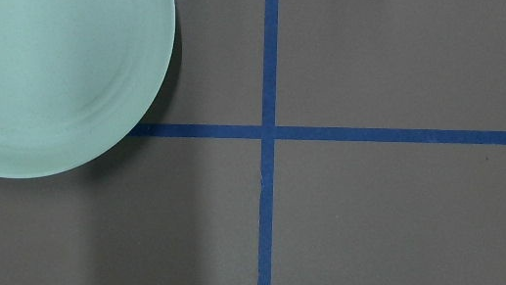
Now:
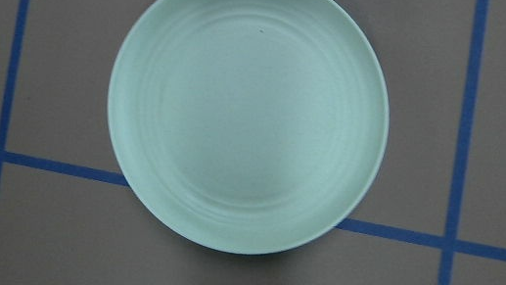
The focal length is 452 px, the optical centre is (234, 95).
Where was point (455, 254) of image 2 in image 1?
[275, 141]
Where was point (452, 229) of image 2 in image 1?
[270, 116]
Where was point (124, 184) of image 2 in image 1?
out of view
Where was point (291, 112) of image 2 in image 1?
[82, 17]
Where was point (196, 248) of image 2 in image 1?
[4, 184]
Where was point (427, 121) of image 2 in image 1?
[229, 7]
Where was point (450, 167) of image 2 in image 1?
[259, 52]
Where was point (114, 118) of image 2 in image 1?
out of view
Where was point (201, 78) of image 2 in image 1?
out of view
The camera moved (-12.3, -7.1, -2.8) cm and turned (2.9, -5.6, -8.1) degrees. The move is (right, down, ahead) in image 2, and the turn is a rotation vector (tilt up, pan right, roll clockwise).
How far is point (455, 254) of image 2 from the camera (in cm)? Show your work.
Same point in image 1: (275, 141)
Lens distortion: small
Corrected for the turn = (275, 141) rotated by (-2.9, 5.6, 8.1) degrees = (312, 174)
Parallax in x = 312 - 455 = -143 px
Pixels from centre = 312 - 234 = 78 px
Depth = (focal length * move right - pixels from centre * move ahead) / parallax = (452 * (-12.3) - 78 * (-2.8)) / (-143) = (-5559.6 - (-218.4)) / (-143) = -5341.2 / (-143) = 37.4 cm
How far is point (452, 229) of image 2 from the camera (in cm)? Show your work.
Same point in image 1: (270, 116)
Lens distortion: small
Corrected for the turn = (270, 116) rotated by (-2.9, 5.6, 8.1) degrees = (310, 147)
Parallax in x = 310 - 452 = -142 px
Pixels from centre = 310 - 234 = 76 px
Depth = (focal length * move right - pixels from centre * move ahead) / parallax = (452 * (-12.3) - 76 * (-2.8)) / (-142) = (-5559.6 - (-212.8)) / (-142) = -5346.8 / (-142) = 37.7 cm
